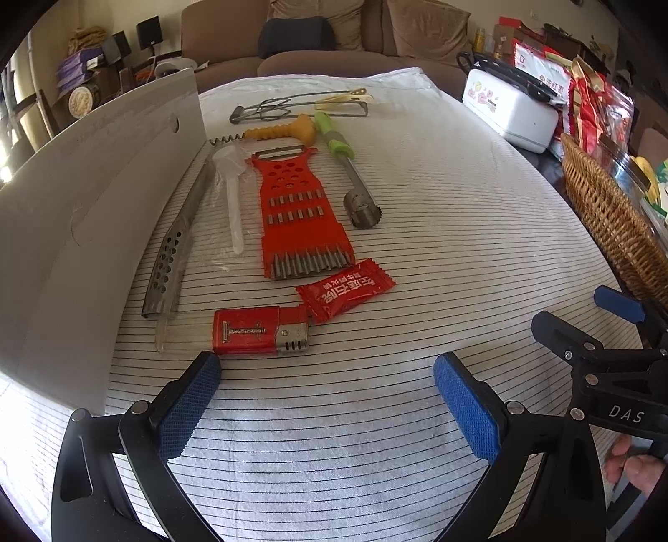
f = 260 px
Prompt: please estimate depth for pixel (213,415)
Use mm. Leave out the unit.
Response: 97

Prompt: what's the real distance pixel (175,287) to pixel (213,415)
Use mm. Leave out the unit.
Response: 77

Prompt: What distance separates pixel (249,451) from pixel (328,79) in mm? Leave out the unit.
Response: 614

